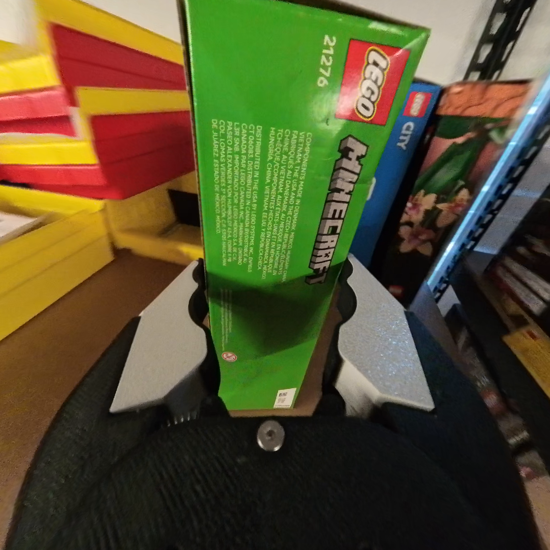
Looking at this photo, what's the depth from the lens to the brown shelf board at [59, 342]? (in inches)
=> 10.5
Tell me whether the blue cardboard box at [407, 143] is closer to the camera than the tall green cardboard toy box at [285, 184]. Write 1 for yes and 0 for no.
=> 0
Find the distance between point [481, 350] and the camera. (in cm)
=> 44.9
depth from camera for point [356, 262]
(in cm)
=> 12.0
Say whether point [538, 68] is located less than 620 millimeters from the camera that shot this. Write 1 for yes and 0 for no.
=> 1
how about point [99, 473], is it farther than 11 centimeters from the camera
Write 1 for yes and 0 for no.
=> 0
